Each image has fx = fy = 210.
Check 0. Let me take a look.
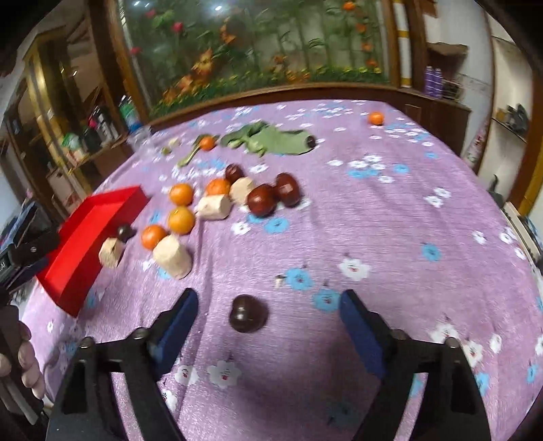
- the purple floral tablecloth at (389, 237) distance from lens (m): 0.179
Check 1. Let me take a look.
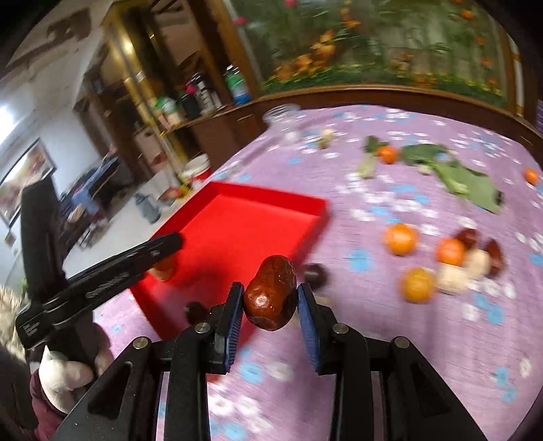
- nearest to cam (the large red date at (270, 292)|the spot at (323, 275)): large red date at (270, 292)
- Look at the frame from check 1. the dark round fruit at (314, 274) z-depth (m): 0.192
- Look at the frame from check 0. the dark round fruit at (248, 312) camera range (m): 0.137
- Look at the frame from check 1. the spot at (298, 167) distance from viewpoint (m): 0.370
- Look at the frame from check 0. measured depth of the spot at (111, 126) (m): 1.246
